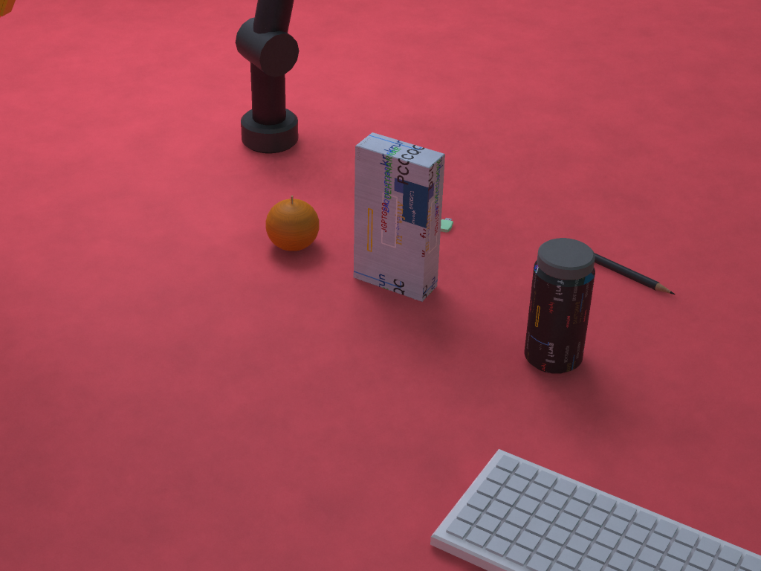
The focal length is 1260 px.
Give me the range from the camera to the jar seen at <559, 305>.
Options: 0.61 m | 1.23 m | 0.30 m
1.23 m

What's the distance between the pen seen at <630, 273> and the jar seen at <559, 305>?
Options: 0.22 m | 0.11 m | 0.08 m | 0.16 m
0.22 m

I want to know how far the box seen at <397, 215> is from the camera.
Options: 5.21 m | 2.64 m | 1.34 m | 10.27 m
1.34 m

